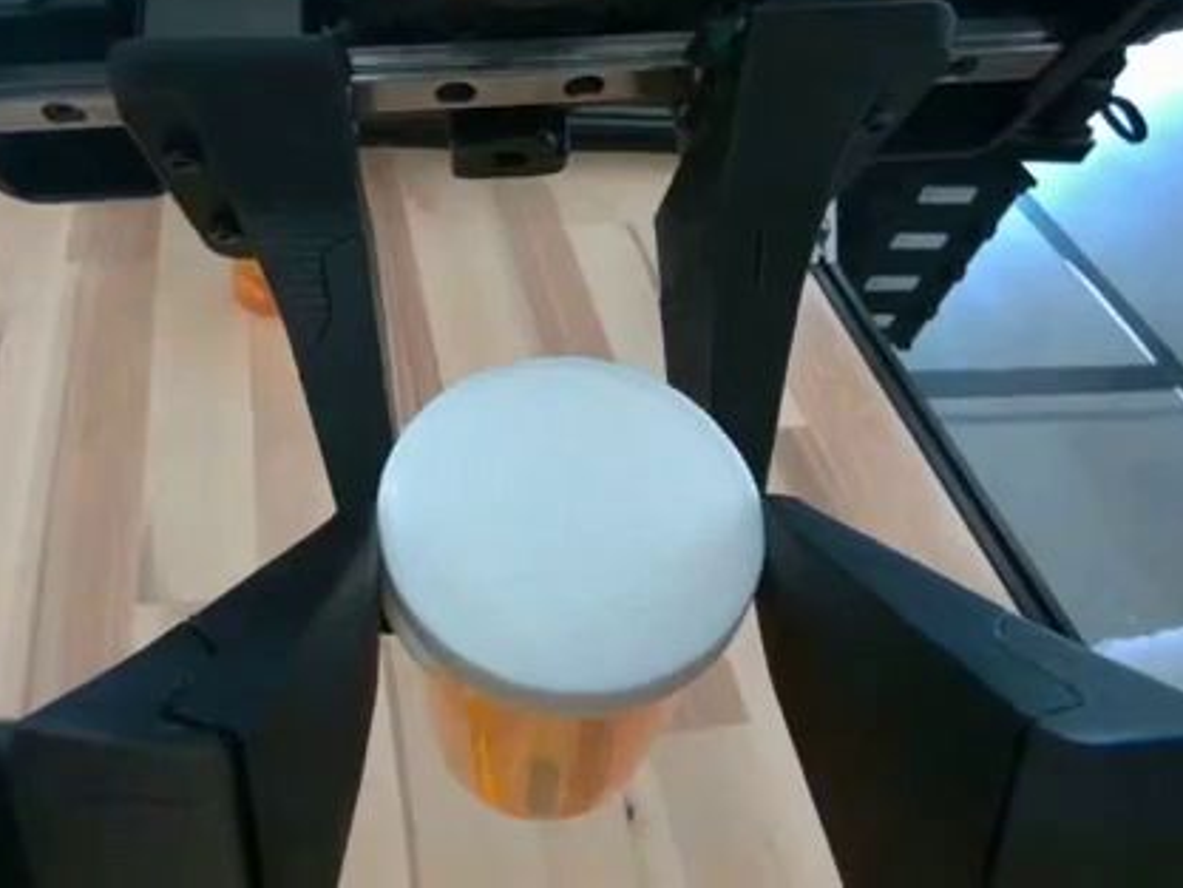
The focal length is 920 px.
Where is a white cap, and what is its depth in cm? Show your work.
Position in the image: (571, 534)
Edge pixels: (378, 536), (761, 536)
Size in pixels = 761 - 378 = 383 px
Actual size ~ 4.0 cm
Distance = focal length * actual size / size in pixels = 920 * 4.0 / 383 = 9.6 cm
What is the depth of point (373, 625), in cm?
9.7
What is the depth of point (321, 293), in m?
0.121
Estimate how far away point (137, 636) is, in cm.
32.7
